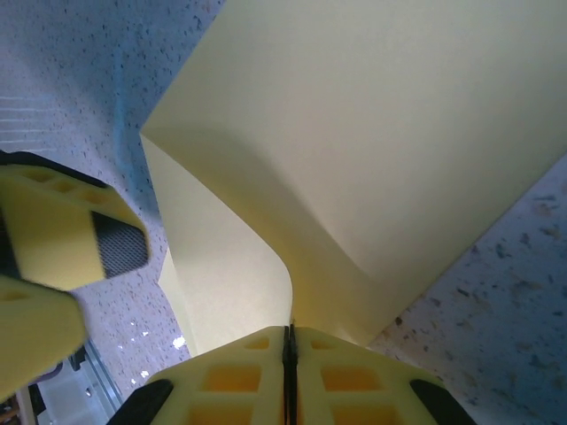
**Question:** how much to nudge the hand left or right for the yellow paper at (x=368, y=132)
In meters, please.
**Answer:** Right 0.019 m

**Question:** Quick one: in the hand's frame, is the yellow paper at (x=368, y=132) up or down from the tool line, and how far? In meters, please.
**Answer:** Up 0.054 m

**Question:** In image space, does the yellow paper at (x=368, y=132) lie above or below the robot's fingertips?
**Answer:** Above

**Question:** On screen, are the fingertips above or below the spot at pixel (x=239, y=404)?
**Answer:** Above

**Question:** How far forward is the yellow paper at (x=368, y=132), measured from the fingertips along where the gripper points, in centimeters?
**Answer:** 1.5 cm

